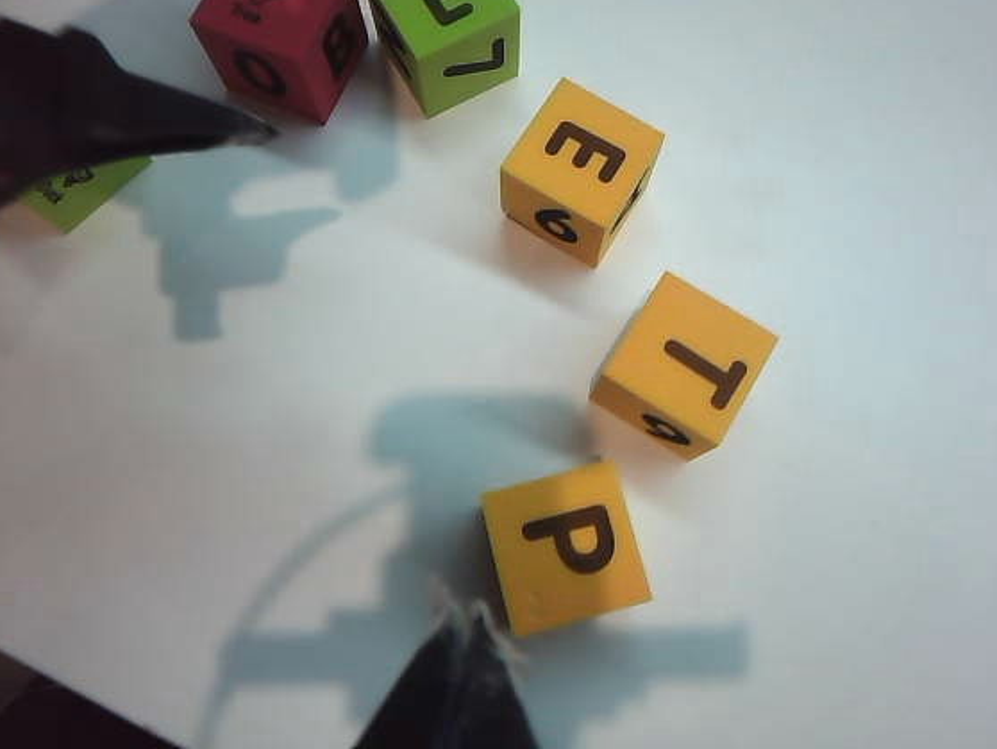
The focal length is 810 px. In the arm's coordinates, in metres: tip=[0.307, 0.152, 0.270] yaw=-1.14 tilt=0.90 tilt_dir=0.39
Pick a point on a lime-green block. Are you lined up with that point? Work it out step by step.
Lime-green block: at (447, 16)
Spot straight below the gripper: (492, 618)
Error right in the image ≈ -0.028 m
Error up in the image ≈ 0.239 m
Image right, in the arm's axes = (cos(yaw), sin(yaw)) = (cos(-1.14), sin(-1.14)) = (0.418, -0.909)
Image up, in the arm's axes = (-sin(yaw), cos(yaw)) = (0.909, 0.418)
Move = error right × image right + error up × image up = -0.028 × (0.418, -0.909) + 0.239 × (0.909, 0.418) = (0.206, 0.125) m
Goal = tip + move = (0.307, 0.152) + (0.206, 0.125) = (0.513, 0.277) m
Distance to move = √(0.206² + 0.125²) = 0.241 m
Lined up (within 0.02 m)? 0.241 ≥ 0.02, so no
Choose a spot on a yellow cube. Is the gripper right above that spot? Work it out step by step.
Yellow cube: at (578, 168)
Spot straight below the gripper: (492, 618)
Error right in the image ≈ 0.029 m
Error up in the image ≈ 0.171 m
Image right, in the arm's axes = (cos(yaw), sin(yaw)) = (cos(-1.14), sin(-1.14)) = (0.418, -0.909)
Image up, in the arm's axes = (-sin(yaw), cos(yaw)) = (0.909, 0.418)
Move = error right × image right + error up × image up = 0.029 × (0.418, -0.909) + 0.171 × (0.909, 0.418) = (0.168, 0.045) m
Goal = tip + move = (0.307, 0.152) + (0.168, 0.045) = (0.475, 0.197) m
Distance to move = √(0.168² + 0.045²) = 0.174 m
Lined up (within 0.02 m)? 0.174 ≥ 0.02, so no
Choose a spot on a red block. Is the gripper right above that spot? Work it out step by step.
Red block: at (281, 29)
Spot straight below the gripper: (492, 618)
Error right in the image ≈ -0.096 m
Error up in the image ≈ 0.228 m
Image right, in the arm's axes = (cos(yaw), sin(yaw)) = (cos(-1.14), sin(-1.14)) = (0.418, -0.909)
Image up, in the arm's axes = (-sin(yaw), cos(yaw)) = (0.909, 0.418)
Move = error right × image right + error up × image up = -0.096 × (0.418, -0.909) + 0.228 × (0.909, 0.418) = (0.167, 0.183) m
Goal = tip + move = (0.307, 0.152) + (0.167, 0.183) = (0.474, 0.335) m
Distance to move = √(0.167² + 0.183²) = 0.248 m
Lined up (within 0.02 m)? 0.248 ≥ 0.02, so no
